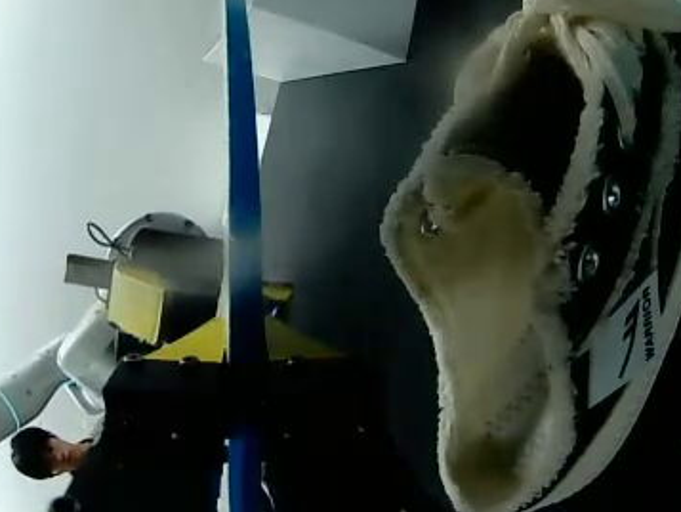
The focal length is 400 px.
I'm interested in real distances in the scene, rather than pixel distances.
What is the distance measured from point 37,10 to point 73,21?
165mm

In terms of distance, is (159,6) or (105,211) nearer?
(159,6)

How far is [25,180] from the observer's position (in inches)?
45.64

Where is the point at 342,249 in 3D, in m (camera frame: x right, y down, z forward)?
(0.002, -0.006, 0.382)

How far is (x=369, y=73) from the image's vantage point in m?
0.371

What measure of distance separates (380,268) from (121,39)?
1.381m

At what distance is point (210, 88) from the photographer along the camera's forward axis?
4.412 feet

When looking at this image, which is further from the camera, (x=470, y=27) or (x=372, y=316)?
(x=372, y=316)

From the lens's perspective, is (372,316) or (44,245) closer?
(372,316)

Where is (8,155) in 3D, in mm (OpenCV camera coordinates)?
(-1231, -328, 1094)

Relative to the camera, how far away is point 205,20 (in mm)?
1231

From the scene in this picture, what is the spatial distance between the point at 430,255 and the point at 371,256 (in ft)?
0.676

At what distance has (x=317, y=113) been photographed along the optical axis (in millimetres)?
473

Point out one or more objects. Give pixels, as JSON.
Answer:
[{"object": "insole", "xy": [237, 140]}]

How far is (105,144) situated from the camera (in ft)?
4.126

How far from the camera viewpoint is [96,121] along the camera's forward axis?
1.210 m

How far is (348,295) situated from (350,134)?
161 mm

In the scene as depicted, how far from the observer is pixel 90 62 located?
1.115m
